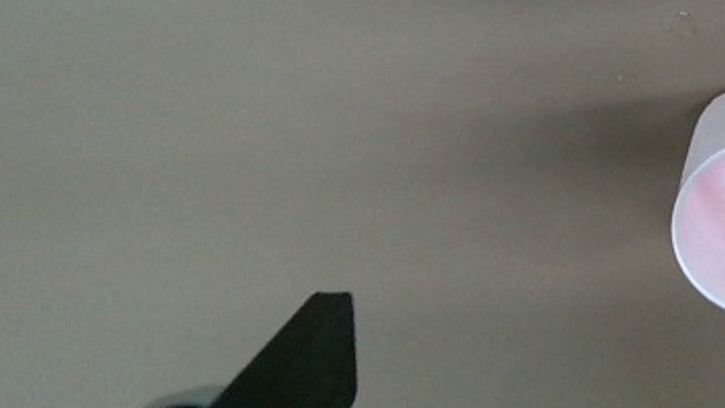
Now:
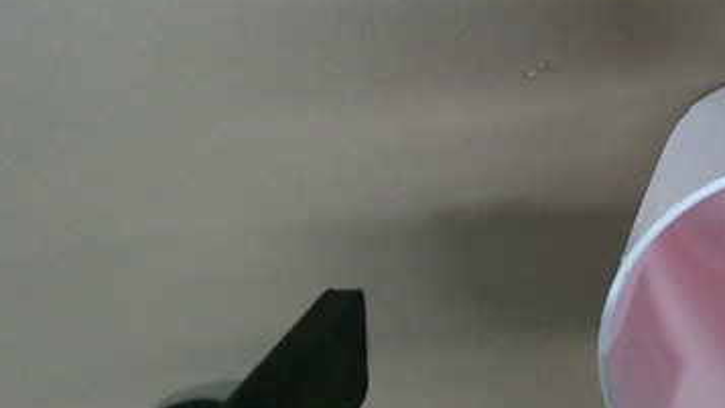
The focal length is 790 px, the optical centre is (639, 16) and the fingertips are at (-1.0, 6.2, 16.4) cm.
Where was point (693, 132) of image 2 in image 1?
[715, 118]
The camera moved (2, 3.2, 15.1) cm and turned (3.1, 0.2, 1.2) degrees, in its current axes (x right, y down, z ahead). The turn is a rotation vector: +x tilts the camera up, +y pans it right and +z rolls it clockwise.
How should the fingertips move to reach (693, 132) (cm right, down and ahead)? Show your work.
In image 1: (715, 118)
Lens distortion: small, but the shift is too small to rely on once the turn is undone
Estimated depth ≈ 17.9 cm
Right of the camera = (x - centre x) × depth / focal length = (693 - 639) × 17.9 / 790 = 1.2 cm
Down from the camera = (y - centre y) × depth / focal length = (132 - 16) × 17.9 / 790 = 2.6 cm
From the fingertips = (right, down, depth) - fingertips = (1.2, 2.6, 17.9) - (-1.0, 6.2, 16.4) = (2.2, -3.6, 1.5) cm
Between the fingers? no
